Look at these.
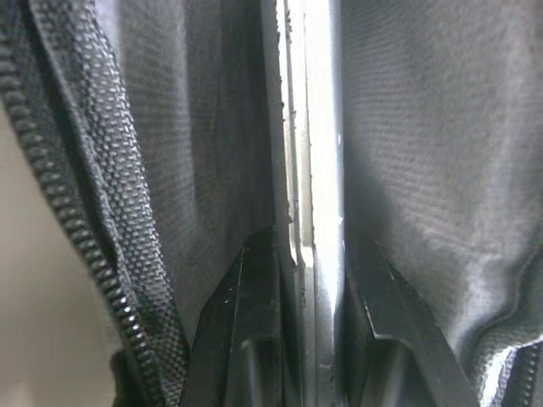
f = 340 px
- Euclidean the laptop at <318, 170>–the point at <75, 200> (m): 0.042
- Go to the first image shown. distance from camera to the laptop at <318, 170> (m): 0.062
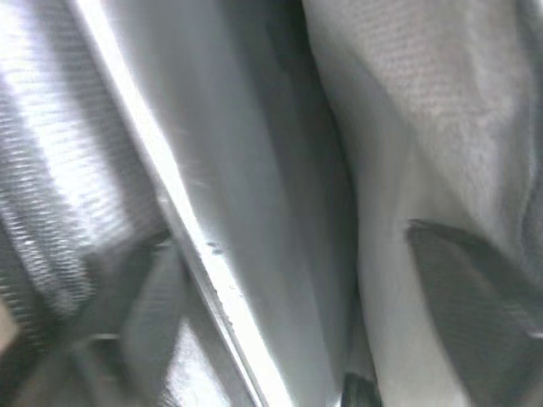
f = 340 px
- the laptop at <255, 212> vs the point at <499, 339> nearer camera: point at <499, 339>
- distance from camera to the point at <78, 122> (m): 0.080
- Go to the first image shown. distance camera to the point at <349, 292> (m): 0.064
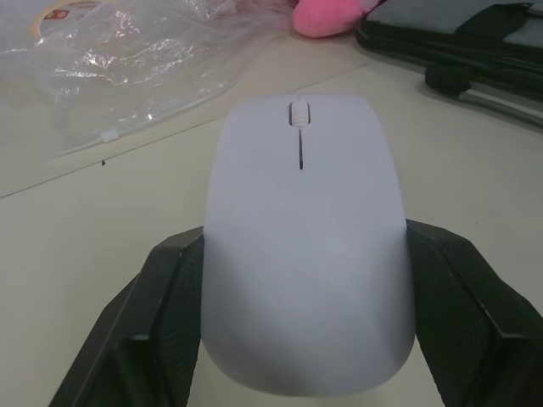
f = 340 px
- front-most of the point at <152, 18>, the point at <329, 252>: point at <329, 252>
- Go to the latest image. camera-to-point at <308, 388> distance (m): 0.077
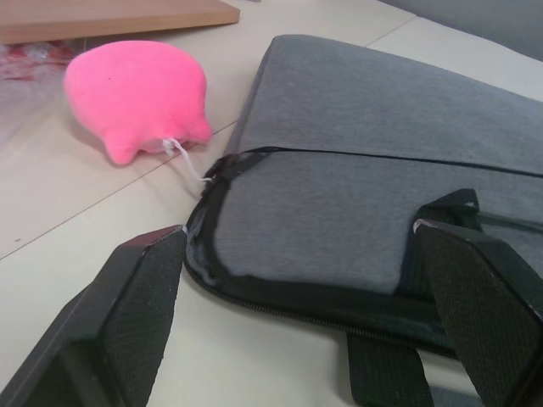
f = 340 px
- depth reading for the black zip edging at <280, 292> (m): 0.148
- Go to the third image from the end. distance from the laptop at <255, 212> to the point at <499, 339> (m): 0.074
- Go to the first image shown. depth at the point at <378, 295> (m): 0.062
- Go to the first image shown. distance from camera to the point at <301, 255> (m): 0.064
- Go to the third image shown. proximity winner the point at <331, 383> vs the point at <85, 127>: point at <331, 383>
